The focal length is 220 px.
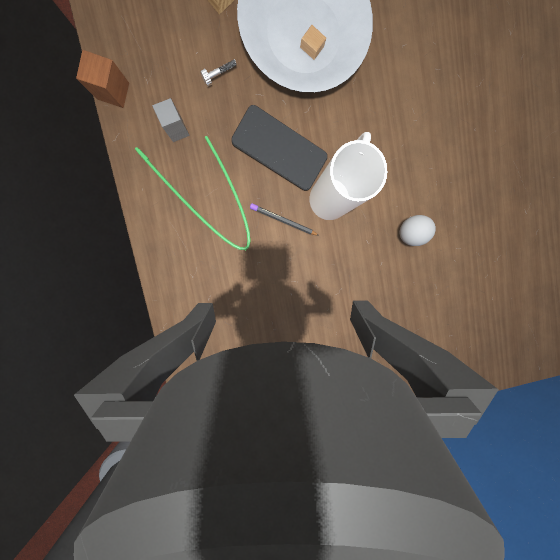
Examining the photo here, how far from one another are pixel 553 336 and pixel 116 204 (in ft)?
3.928

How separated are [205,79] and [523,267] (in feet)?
2.131

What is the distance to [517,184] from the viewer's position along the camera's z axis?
0.398 meters

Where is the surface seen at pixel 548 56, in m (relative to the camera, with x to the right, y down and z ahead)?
(0.480, -0.400, 0.385)

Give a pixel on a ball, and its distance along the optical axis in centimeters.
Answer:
[417, 230], 34.1 centimeters

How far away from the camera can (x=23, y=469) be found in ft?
1.143

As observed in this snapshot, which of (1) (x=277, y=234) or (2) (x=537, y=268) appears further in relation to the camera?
(2) (x=537, y=268)

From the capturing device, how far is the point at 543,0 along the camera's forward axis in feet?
1.234

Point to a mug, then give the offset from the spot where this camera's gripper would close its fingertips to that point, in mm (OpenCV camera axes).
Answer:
(351,177), offset (110, -178, 209)

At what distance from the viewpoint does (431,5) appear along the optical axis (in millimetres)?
361

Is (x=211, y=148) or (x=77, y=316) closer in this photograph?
(x=211, y=148)

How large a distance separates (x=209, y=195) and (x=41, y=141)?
491 millimetres

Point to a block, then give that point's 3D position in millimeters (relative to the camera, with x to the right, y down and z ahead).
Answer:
(171, 120), at (-154, -227, 305)

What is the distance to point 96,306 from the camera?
0.559 metres

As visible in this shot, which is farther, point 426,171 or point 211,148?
point 426,171

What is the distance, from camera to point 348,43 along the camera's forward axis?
346mm

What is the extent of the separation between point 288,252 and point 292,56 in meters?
0.313

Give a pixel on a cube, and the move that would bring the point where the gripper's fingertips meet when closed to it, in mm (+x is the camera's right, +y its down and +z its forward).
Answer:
[102,79], offset (-245, -294, 170)

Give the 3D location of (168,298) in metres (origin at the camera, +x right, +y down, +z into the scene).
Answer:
(-0.188, 0.031, 0.362)

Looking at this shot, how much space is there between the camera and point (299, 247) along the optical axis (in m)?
0.374

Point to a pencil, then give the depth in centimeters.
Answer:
(282, 219), 36.0 centimeters

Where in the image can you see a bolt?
(216,72)

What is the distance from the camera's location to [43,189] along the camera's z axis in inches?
18.83
